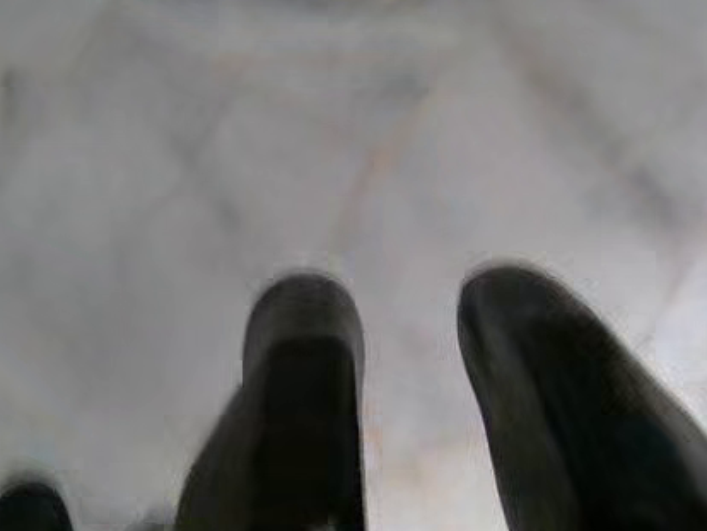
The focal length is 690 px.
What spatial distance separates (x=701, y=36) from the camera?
2.610 feet

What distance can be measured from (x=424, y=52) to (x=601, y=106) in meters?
0.193

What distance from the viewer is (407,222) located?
0.680 meters

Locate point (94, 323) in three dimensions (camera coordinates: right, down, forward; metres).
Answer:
(-0.252, 0.056, 0.661)

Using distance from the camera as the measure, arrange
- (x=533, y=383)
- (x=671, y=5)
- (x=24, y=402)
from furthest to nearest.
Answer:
(x=671, y=5), (x=24, y=402), (x=533, y=383)

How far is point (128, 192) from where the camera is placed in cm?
67.4

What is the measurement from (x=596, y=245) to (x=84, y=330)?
507 mm

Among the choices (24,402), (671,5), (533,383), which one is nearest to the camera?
(533,383)

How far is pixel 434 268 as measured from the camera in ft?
2.221

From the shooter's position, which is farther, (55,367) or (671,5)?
(671,5)

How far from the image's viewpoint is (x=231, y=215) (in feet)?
2.214

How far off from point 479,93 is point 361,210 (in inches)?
6.64

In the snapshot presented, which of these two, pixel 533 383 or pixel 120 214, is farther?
pixel 120 214

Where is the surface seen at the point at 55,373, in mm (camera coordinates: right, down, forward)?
(-289, 104, 655)

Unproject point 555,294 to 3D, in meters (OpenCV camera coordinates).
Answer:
(0.024, 0.004, 0.084)

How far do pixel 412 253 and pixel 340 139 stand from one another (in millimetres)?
133

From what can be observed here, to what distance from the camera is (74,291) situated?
663mm

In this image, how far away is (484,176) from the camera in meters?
0.687

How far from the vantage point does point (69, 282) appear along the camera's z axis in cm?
66.4

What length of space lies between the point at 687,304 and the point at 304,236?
1.247ft

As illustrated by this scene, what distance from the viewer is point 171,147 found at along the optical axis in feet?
2.227

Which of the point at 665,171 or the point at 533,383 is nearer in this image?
the point at 533,383

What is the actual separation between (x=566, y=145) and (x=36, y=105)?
0.534m
